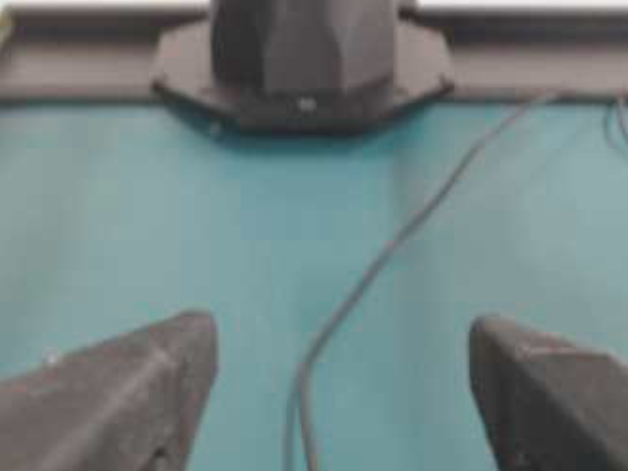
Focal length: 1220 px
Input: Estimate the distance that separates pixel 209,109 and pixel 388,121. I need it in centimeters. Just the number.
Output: 11.2
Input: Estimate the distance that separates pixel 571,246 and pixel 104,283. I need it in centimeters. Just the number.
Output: 23.2
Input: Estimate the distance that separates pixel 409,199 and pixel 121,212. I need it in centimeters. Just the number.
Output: 15.3
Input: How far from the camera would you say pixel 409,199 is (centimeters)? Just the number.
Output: 65.3
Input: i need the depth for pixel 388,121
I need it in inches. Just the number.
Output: 29.8
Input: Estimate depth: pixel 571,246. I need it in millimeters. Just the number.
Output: 609
